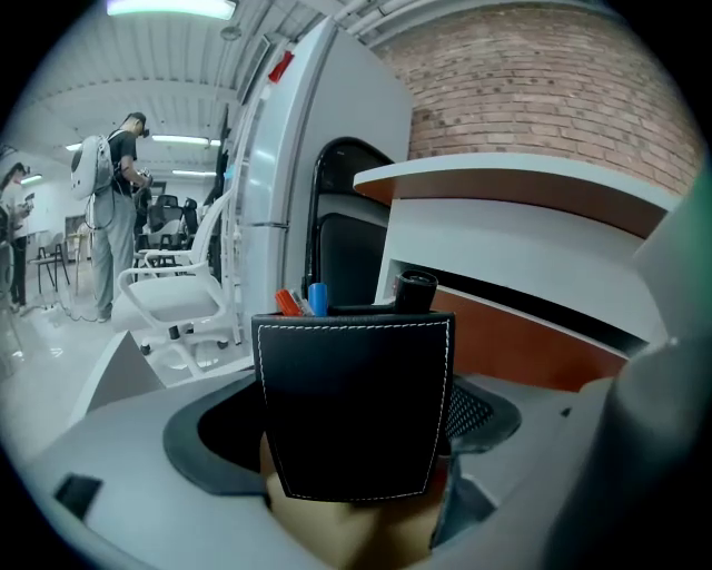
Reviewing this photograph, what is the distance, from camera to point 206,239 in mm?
507

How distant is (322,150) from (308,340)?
475mm

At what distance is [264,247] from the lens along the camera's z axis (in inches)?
15.61

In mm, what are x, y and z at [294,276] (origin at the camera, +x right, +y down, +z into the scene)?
(-168, -26, 442)

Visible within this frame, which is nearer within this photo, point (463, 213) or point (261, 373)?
point (261, 373)

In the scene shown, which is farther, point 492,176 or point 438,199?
point 438,199

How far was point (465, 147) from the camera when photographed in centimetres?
52.4

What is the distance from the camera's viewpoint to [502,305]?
144mm

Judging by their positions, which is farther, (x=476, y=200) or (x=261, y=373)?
(x=476, y=200)

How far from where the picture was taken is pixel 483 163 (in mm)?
83

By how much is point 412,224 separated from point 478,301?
11.7cm

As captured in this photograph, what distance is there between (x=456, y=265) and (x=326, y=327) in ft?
0.492

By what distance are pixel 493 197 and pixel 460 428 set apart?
0.182 m

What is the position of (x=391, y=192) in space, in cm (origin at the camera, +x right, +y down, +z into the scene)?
(4.0, -11.0, 17.9)

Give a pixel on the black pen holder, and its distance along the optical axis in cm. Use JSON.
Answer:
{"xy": [353, 406], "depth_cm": 7.8}

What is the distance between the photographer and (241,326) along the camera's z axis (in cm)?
86.8

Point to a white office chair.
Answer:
(177, 297)

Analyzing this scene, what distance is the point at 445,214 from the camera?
0.161 meters

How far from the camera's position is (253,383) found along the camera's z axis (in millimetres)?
76

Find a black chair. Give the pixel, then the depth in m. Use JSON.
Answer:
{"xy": [346, 210], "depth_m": 0.482}
